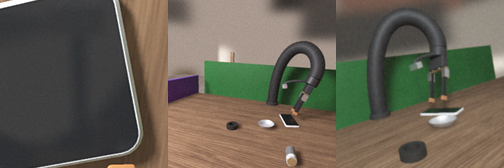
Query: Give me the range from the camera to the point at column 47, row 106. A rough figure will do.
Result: The camera is 161 millimetres from the point at column 47, row 106.
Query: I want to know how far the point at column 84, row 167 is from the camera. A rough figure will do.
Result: Roughly 175 millimetres.
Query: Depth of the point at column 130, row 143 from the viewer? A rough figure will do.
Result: Close to 165 millimetres.
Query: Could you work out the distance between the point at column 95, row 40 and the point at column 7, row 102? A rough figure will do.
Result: Roughly 43 millimetres in a straight line.
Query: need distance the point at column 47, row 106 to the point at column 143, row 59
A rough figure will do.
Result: Estimated: 44 millimetres.
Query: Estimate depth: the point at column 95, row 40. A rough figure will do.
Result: It's 158 millimetres away.
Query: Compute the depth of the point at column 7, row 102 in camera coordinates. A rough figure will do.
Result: Close to 161 millimetres.
